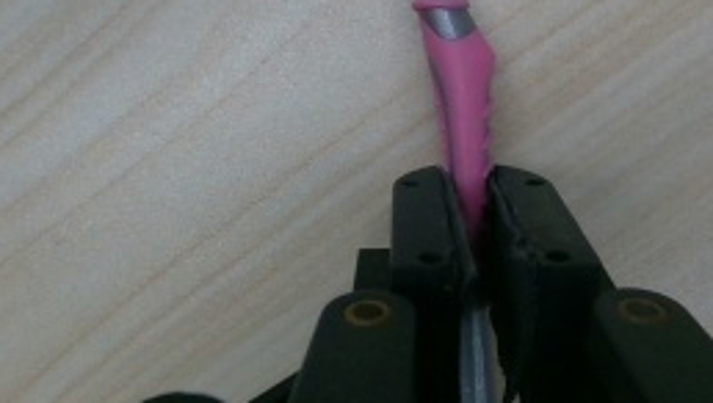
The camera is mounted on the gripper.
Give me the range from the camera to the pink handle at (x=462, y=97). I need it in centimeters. 8.9 cm
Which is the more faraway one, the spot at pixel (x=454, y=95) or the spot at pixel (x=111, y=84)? the spot at pixel (x=111, y=84)
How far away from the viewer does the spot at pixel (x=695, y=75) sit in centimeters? 10.2 cm
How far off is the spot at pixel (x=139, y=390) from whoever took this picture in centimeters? 12.4 cm
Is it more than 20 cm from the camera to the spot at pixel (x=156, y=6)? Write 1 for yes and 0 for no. 0
